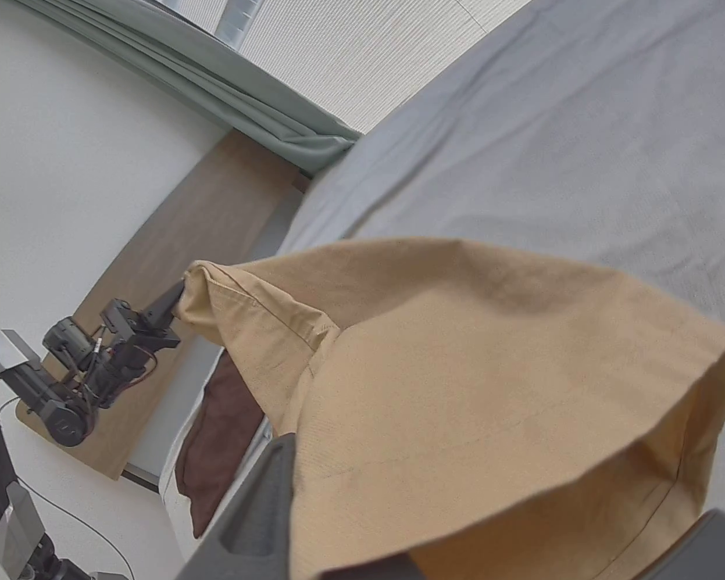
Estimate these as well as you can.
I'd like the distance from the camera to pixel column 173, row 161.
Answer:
105.2 centimeters
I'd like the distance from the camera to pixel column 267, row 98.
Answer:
107.1 centimeters
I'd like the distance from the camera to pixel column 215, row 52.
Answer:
90.8 centimeters
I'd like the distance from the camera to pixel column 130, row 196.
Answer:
90.2 centimeters
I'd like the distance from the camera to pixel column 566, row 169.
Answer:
29.1 centimeters
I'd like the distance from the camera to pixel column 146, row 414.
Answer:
74.0 centimeters
